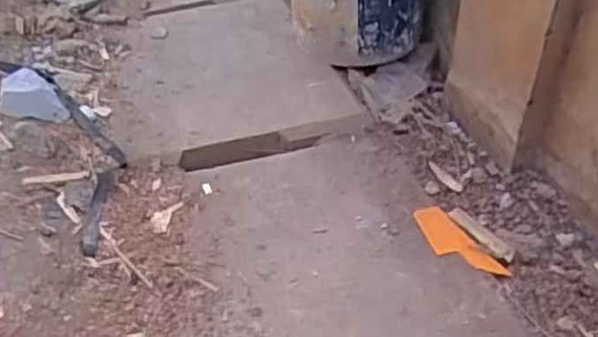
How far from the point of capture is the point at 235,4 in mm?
1501

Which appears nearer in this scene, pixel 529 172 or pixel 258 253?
pixel 258 253

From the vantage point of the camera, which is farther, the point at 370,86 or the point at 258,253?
the point at 370,86

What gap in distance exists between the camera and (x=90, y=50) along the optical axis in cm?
133.8

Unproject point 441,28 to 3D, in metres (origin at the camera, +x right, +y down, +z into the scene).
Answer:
(0.258, -0.258, 1.288)

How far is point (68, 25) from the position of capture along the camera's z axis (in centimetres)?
137.5

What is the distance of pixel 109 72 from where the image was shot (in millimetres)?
1287

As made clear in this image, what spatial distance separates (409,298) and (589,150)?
0.33 metres

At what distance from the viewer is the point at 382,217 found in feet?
3.36

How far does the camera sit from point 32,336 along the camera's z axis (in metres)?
0.81

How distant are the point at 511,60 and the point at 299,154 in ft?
1.17

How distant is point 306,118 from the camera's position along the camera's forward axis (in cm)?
119.5

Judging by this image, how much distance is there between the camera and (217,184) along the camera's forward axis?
3.536 ft

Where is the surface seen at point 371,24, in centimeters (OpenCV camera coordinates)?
(12.6, -25.8, 123.6)

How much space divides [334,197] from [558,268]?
0.33m

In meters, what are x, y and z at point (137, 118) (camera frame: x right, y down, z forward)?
(-0.290, -0.090, 1.179)

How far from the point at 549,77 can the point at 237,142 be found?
485mm

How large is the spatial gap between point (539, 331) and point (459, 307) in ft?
0.32

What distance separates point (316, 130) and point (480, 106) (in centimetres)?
26.7

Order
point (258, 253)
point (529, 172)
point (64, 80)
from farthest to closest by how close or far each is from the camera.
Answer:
point (64, 80) > point (529, 172) > point (258, 253)

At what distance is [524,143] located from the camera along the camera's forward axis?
1058 millimetres

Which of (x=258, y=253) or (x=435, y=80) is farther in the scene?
(x=435, y=80)

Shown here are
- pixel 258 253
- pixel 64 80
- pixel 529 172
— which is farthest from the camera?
pixel 64 80
